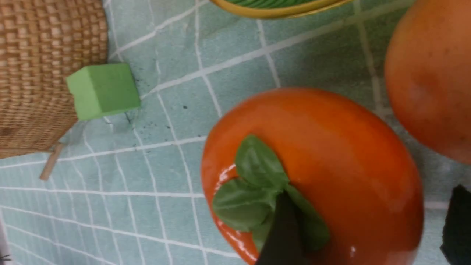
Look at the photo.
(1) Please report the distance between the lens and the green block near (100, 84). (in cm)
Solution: 24.8
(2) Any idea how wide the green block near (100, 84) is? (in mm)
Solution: 46
